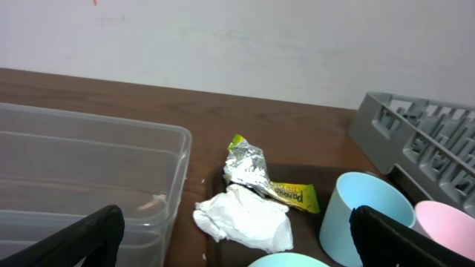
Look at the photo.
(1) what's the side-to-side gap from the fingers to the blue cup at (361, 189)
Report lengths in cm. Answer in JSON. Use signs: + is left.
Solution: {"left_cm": -14.1}
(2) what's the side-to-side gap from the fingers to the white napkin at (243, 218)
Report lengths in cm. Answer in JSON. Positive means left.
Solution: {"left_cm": -0.5}
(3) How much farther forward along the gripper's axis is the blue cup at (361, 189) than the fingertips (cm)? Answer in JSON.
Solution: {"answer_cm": 14.9}
